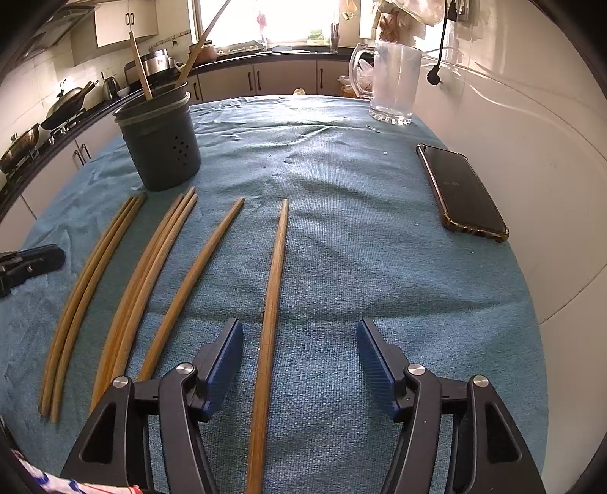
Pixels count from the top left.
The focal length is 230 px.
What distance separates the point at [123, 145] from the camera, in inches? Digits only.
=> 13.0
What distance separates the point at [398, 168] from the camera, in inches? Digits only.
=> 8.9
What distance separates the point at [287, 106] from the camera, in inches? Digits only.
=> 14.2
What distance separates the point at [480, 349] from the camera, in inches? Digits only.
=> 4.2
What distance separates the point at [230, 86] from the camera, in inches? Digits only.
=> 42.5
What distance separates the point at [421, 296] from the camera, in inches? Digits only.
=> 5.3
